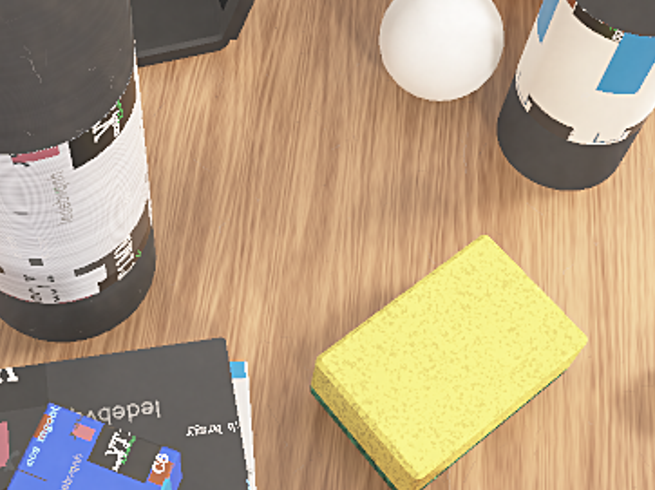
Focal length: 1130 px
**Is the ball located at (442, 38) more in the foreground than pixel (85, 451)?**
no

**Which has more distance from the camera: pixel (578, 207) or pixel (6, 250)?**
pixel (578, 207)

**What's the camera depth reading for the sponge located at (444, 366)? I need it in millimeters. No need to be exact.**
443 mm

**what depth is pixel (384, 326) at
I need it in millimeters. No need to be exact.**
448 mm

